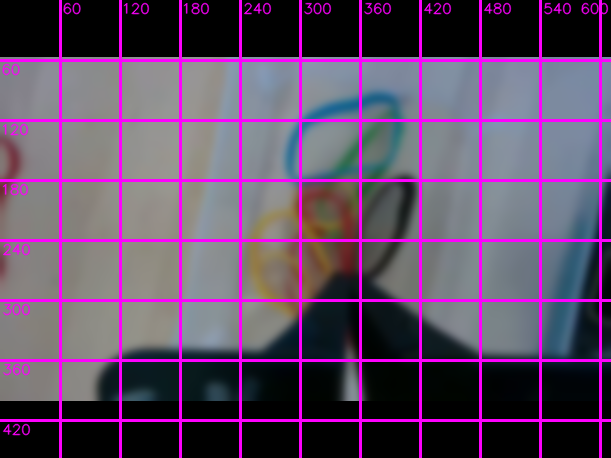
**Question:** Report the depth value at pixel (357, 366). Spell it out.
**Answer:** Nine centimetres

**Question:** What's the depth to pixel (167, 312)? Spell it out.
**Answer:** Eighteen centimetres

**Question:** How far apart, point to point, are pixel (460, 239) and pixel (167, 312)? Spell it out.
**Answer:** Eighteen centimetres

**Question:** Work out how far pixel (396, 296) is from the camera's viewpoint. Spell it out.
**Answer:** Eighteen centimetres

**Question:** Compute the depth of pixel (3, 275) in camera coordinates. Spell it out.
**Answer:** Eighteen centimetres

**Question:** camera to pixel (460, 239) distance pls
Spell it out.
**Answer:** Eighteen centimetres

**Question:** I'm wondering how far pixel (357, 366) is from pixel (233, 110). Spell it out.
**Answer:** Fifteen centimetres

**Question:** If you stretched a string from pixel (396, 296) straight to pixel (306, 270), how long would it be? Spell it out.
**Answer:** Five centimetres

